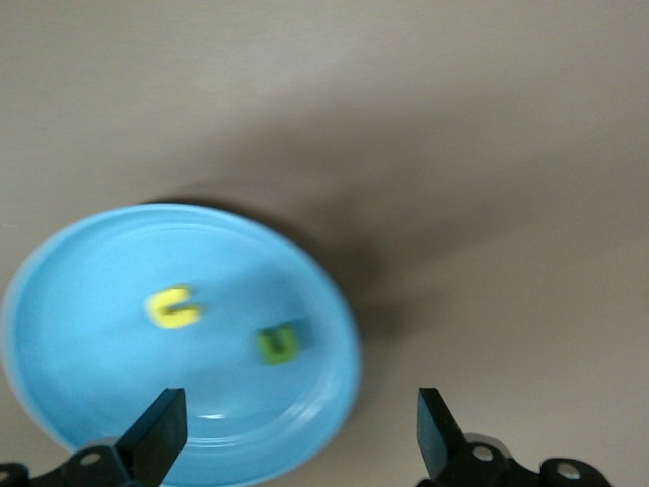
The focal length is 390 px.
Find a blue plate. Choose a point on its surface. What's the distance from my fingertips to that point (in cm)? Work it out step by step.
Where the fingertips would meet: pixel (303, 396), depth: about 16.4 cm
Blue plate: pixel (265, 360), depth: about 24.2 cm
Forward = object depth - fingertip depth = 24.2 - 16.4 = 7.8 cm
Right of the fingertips: about -2.8 cm
Down from the fingertips: about 0.7 cm
Distance = sqrt(forward^2 + right^2 + down^2) = sqrt(7.8^2 + (-2.8)^2 + 0.7^2) = 8.3 cm
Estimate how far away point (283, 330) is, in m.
0.237
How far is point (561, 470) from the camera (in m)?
0.095
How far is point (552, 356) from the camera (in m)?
0.265
